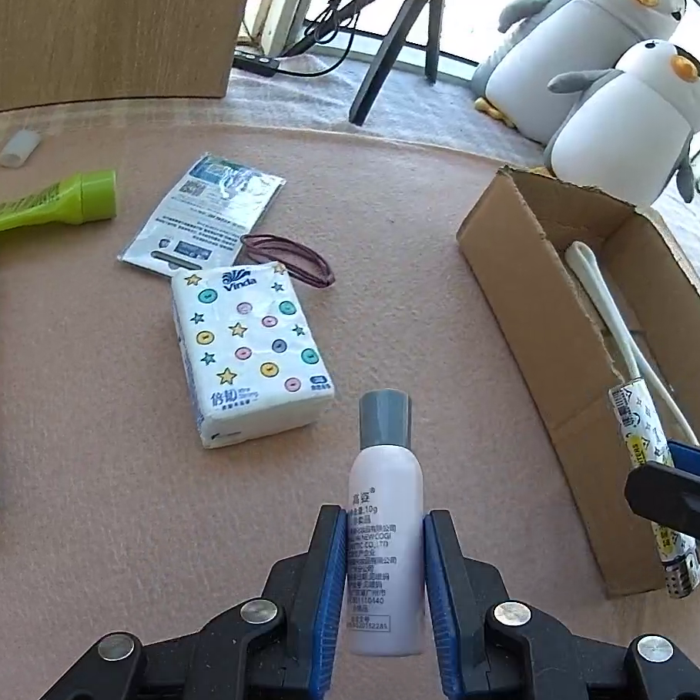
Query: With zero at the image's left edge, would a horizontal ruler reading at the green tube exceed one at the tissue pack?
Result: No
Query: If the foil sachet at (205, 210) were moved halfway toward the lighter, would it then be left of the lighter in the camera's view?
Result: Yes
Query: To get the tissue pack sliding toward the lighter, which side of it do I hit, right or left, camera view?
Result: Left
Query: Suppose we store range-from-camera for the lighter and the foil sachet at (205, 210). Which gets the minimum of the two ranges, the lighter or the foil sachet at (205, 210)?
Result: The lighter
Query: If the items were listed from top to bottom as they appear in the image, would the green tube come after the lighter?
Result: No
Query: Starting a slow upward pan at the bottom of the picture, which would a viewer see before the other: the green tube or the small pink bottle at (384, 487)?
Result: The small pink bottle
